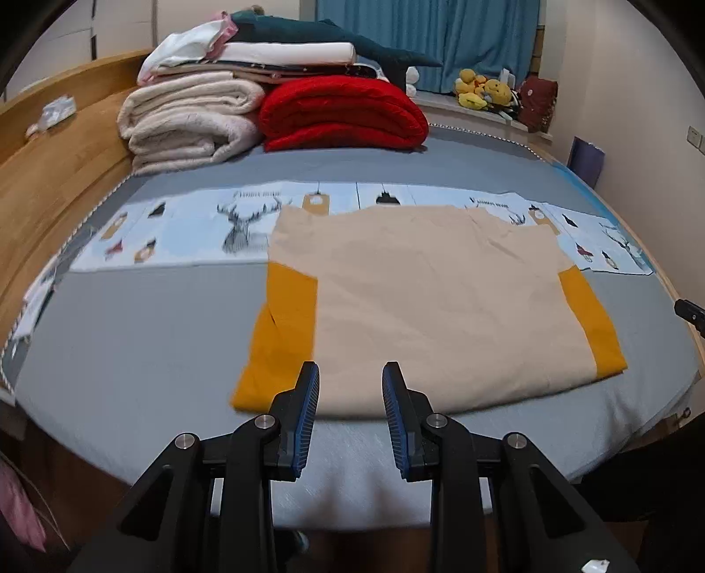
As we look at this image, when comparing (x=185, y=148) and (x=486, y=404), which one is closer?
(x=486, y=404)

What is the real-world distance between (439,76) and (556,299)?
1.91 meters

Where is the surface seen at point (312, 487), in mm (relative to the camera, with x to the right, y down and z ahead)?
(-40, 194, 228)

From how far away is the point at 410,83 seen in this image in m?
1.05

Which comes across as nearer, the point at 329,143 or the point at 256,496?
the point at 256,496

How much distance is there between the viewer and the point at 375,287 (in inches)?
15.28

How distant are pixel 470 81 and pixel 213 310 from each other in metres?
1.68

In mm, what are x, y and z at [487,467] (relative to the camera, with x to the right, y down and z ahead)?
(43, 53, 65)

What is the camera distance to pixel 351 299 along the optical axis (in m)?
0.38

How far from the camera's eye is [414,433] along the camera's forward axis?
75 millimetres

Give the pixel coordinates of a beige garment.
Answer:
(432,300)

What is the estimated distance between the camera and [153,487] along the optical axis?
4.6cm

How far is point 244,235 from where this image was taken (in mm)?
497

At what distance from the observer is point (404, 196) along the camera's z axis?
61.4 centimetres

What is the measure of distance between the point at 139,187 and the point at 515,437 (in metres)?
1.12

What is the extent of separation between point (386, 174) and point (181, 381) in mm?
681

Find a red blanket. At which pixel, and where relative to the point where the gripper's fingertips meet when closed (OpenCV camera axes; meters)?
(344, 115), offset (-0.020, -0.623, 0.594)

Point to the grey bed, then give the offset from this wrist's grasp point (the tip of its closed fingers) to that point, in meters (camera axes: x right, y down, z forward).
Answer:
(132, 335), offset (-0.355, 0.025, 0.202)

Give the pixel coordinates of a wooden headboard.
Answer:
(53, 159)

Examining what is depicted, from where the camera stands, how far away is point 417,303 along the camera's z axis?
0.36 m

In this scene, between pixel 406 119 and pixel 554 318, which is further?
pixel 406 119
